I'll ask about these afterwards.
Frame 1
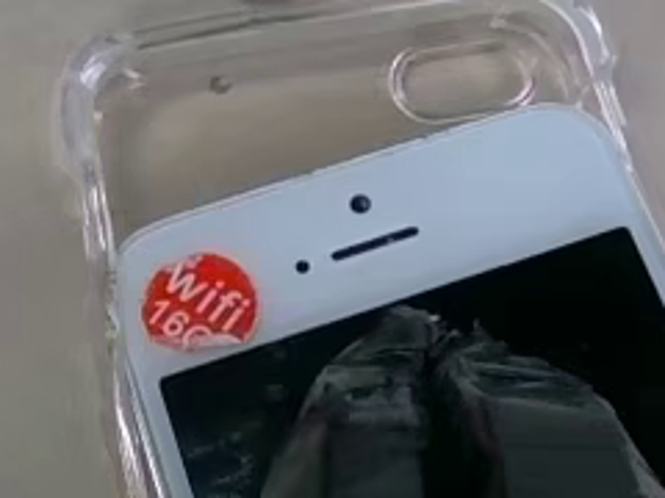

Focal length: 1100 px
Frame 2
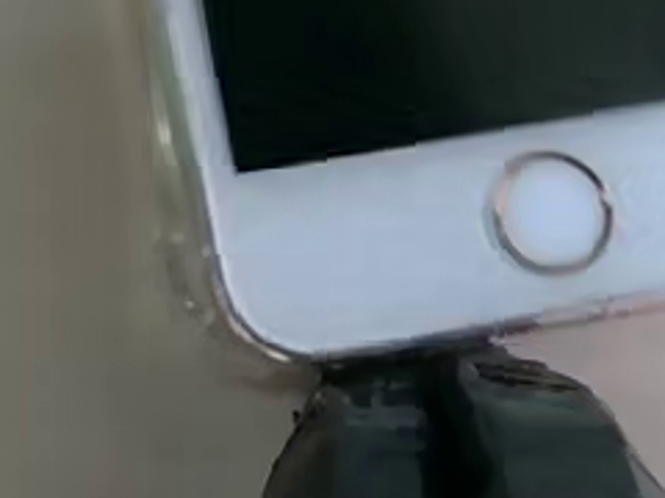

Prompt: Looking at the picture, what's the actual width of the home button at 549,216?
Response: 1 centimeter

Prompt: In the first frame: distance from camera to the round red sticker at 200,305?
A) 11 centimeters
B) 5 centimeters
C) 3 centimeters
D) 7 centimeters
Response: A)

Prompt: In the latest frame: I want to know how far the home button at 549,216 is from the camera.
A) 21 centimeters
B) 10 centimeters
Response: B)

